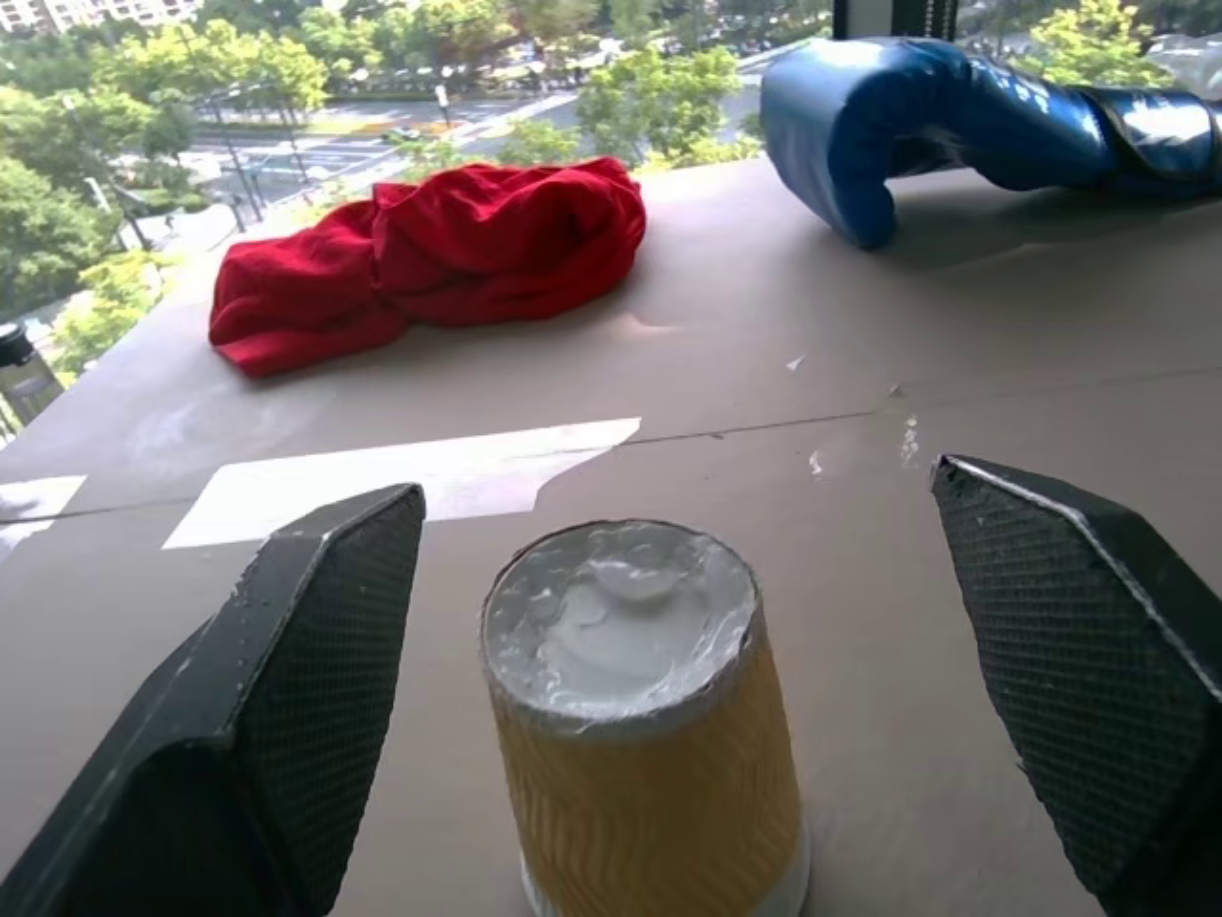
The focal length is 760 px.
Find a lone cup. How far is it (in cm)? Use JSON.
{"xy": [638, 726], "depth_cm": 11.9}
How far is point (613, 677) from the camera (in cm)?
12.8
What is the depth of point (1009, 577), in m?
0.083
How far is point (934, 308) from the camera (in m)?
0.385
